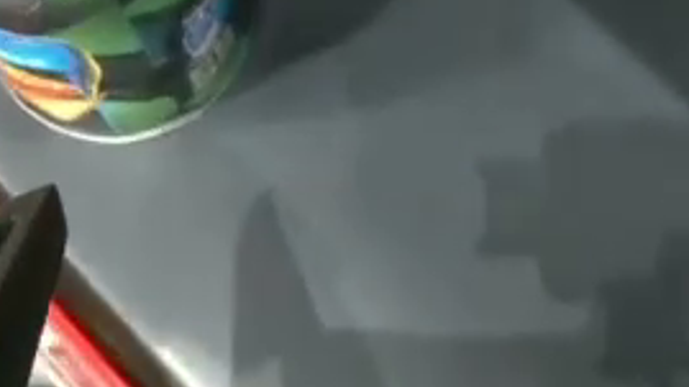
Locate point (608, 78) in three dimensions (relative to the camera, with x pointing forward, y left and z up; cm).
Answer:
(22.3, -6.9, 3.0)

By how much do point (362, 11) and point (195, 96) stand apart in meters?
0.05

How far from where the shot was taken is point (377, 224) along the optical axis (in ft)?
0.70

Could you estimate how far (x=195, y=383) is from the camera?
201 mm

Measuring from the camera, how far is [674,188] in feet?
0.71

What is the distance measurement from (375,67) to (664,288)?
0.09 m

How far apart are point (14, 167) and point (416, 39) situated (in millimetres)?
110

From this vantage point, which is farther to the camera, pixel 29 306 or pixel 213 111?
pixel 213 111

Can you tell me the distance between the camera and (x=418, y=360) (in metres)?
0.20

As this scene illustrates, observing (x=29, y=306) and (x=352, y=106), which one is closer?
(x=29, y=306)

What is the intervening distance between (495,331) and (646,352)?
3.8cm

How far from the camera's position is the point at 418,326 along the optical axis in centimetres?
20.6

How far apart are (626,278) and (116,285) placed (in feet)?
0.42

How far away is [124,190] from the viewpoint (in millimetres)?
211

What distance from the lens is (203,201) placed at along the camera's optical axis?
0.696 ft

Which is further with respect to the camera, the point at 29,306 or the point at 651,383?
the point at 651,383

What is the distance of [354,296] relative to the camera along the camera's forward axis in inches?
8.17

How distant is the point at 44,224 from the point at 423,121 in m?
0.12

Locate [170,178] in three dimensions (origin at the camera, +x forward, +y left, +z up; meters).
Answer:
(0.213, 0.045, 0.004)

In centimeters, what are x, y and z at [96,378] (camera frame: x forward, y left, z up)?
(20.2, 6.1, -4.6)

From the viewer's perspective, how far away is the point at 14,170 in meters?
0.21
